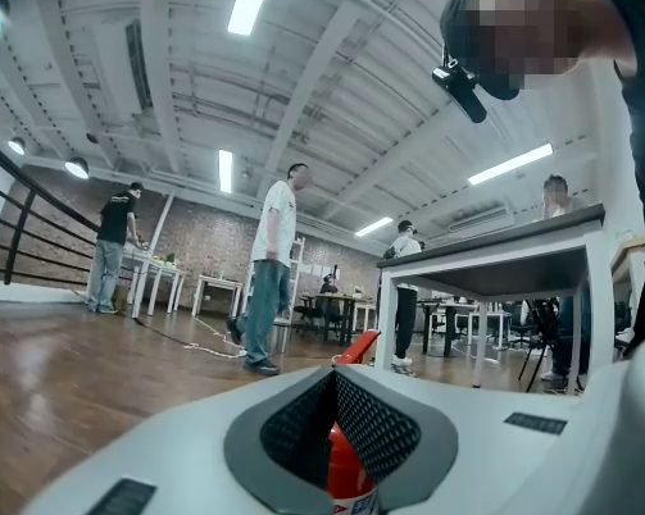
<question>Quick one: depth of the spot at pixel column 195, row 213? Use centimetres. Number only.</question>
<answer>395.9</answer>
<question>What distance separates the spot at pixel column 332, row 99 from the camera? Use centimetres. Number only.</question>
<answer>210.5</answer>
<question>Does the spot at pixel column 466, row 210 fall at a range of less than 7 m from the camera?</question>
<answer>Yes.</answer>
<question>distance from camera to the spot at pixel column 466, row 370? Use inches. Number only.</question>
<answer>66.1</answer>
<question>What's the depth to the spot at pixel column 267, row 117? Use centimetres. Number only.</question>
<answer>247.2</answer>
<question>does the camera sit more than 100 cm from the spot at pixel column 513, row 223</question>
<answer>Yes.</answer>
